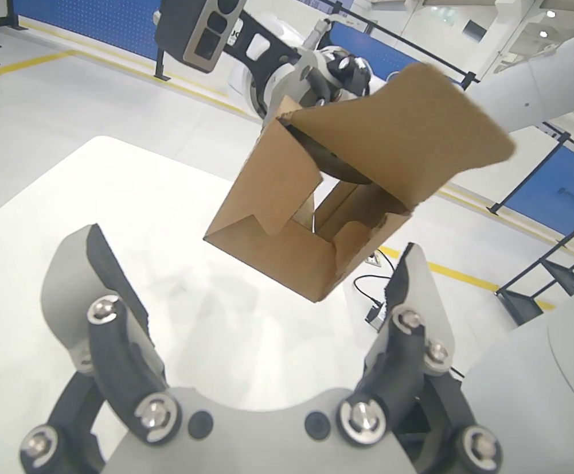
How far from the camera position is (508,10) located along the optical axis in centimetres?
396.3

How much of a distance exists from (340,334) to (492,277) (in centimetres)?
240.4

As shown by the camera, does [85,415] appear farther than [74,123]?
No

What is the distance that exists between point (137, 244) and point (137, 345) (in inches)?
15.83

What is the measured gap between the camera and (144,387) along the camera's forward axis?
6.1cm

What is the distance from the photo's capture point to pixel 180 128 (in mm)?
2040

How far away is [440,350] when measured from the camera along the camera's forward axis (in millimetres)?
82

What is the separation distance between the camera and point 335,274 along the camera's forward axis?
0.526 feet

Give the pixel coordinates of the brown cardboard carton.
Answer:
(312, 198)

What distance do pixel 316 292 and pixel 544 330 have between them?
0.376m

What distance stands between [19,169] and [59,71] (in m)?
1.436

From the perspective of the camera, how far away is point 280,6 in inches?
89.38

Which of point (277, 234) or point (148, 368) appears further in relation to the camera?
point (277, 234)

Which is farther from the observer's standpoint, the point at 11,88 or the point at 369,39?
the point at 369,39

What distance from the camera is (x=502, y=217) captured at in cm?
358.7

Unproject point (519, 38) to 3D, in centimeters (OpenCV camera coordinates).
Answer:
(371.1, -314.3, 422.6)

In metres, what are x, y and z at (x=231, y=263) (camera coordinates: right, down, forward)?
(-0.099, 0.046, 0.484)

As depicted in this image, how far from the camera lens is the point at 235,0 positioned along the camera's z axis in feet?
0.529
